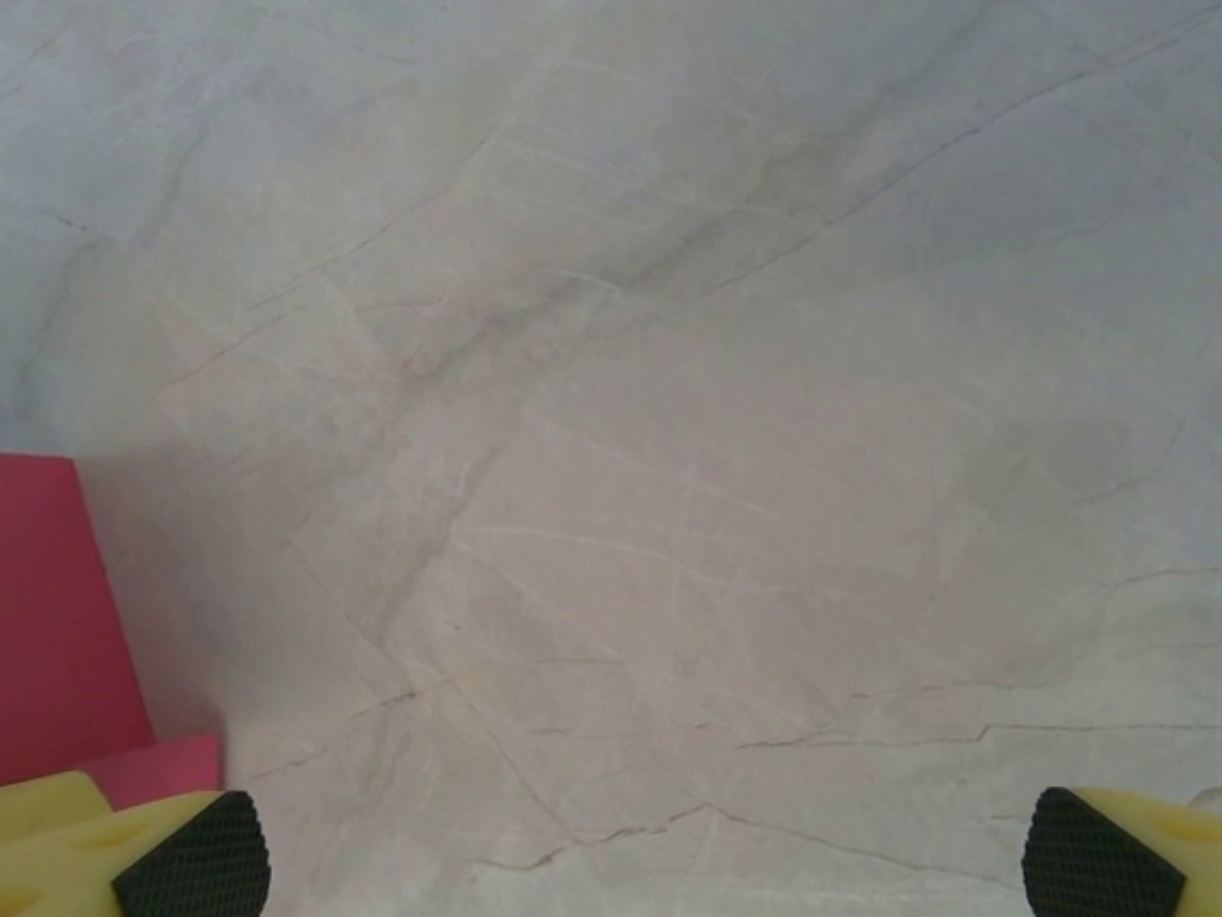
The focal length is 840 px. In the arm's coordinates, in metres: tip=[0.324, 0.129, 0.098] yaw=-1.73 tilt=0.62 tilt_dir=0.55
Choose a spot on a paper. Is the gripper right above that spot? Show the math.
Paper: at (33, 620)
Going straight down, the gripper lands at: (822, 683)
Error right in the image ≈ -0.229 m
Error up in the image ≈ 0.005 m
Image right, in the arm's axes = (cos(yaw), sin(yaw)) = (cos(-1.73), sin(-1.73)) = (-0.159, -0.987)
Image up, in the arm's axes = (-sin(yaw), cos(yaw)) = (0.987, -0.159)
Move = error right × image right + error up × image up = -0.229 × (-0.159, -0.987) + 0.005 × (0.987, -0.159) = (0.041, 0.225) m
Goal = tip + move = (0.324, 0.129) + (0.041, 0.225) = (0.365, 0.354) m
Distance to move = √(0.041² + 0.225²) = 0.229 m
Lined up (within 0.02 m)? 0.229 ≥ 0.02, so no
